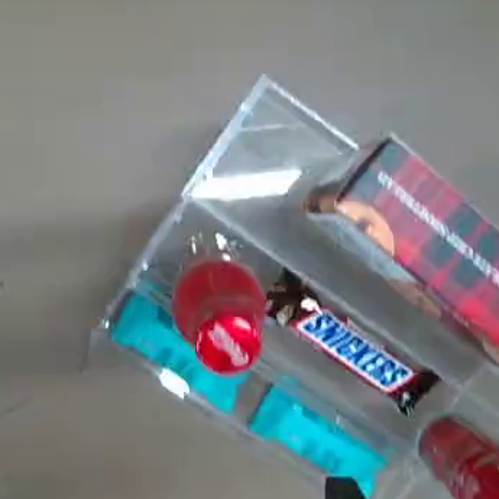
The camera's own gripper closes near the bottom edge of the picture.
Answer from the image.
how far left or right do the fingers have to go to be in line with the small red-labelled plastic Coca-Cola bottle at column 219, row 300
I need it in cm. 1.8 cm right, roughly.
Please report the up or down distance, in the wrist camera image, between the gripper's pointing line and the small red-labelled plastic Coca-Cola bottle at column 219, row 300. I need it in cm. A correction of 3.8 cm up.
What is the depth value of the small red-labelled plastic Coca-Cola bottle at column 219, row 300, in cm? Around 24.2 cm.
